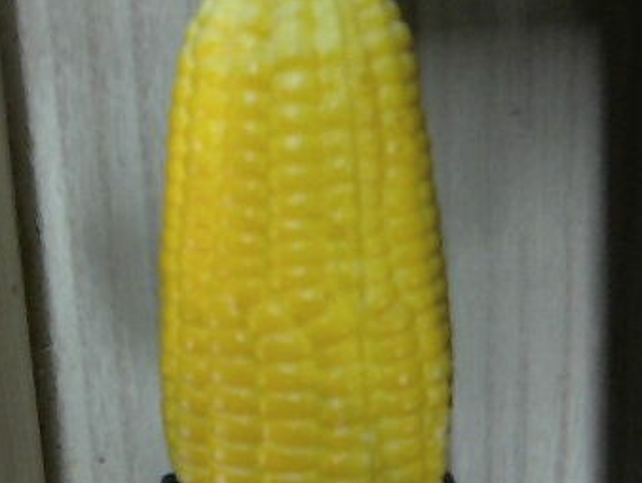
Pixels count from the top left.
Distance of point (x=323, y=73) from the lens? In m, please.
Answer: 0.126 m
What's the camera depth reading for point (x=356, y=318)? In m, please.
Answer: 0.131 m
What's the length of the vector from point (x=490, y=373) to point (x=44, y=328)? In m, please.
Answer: 0.108 m
